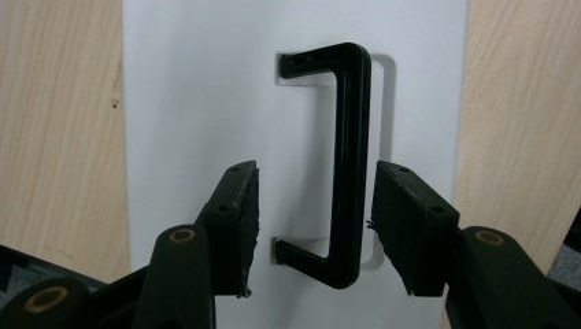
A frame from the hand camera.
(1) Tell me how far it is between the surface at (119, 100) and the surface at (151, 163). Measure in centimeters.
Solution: 6 centimeters.
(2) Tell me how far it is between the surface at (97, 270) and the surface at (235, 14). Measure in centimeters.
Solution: 19 centimeters.
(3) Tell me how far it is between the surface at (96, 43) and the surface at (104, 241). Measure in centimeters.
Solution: 13 centimeters.
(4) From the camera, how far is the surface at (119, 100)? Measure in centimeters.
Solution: 19 centimeters.
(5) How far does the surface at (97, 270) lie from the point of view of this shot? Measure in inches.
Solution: 8 inches.
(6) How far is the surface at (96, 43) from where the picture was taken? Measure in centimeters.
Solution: 18 centimeters.
